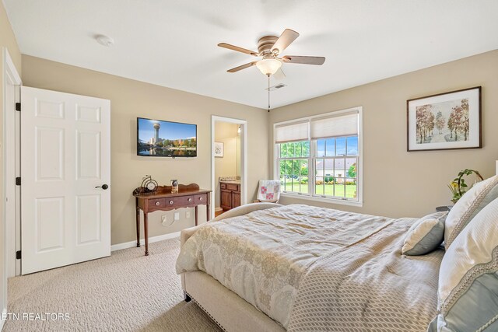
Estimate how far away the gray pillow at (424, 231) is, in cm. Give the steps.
Edge pixels: (403, 239), (443, 239)
Real span ~ 22.8 cm
Span in the image = 443 - 403 = 40 px
Focal length ~ 230 px
Depth = focal length * real span / span in the image = 230 * 22.8 / 40 = 131.1 cm
